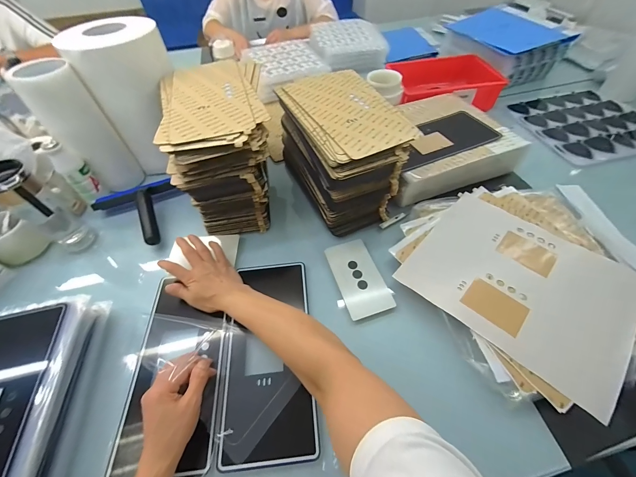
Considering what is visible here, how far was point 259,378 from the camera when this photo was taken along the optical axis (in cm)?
38.8

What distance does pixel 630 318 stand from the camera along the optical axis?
39.6cm

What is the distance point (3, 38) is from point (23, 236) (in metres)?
1.193

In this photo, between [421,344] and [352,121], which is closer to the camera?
[421,344]

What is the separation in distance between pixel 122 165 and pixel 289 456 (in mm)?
683

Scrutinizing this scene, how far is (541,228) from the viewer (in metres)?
0.497

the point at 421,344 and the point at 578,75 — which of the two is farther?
the point at 578,75

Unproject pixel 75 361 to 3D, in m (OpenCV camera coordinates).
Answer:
(-0.346, 0.176, 0.384)

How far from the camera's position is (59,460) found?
0.335 metres

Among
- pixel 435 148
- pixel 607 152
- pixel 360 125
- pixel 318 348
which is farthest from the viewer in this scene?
pixel 607 152

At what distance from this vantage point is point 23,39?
1100 millimetres

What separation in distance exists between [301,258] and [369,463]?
0.348 m

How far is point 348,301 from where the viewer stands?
0.453 metres

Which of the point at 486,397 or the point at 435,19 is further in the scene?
the point at 435,19

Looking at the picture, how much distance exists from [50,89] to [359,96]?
569mm

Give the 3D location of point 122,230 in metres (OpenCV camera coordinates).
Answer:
(-0.477, -0.021, 0.655)

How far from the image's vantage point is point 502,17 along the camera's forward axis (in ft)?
2.822

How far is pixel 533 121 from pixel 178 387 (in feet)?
3.344

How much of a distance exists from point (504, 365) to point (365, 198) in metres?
0.332

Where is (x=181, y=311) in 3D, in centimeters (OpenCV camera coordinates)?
(-24.3, 13.1, 47.9)

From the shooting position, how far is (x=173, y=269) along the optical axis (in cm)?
45.9

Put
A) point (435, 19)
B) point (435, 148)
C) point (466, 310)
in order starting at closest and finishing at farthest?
1. point (466, 310)
2. point (435, 148)
3. point (435, 19)

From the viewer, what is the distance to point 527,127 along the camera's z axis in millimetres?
736
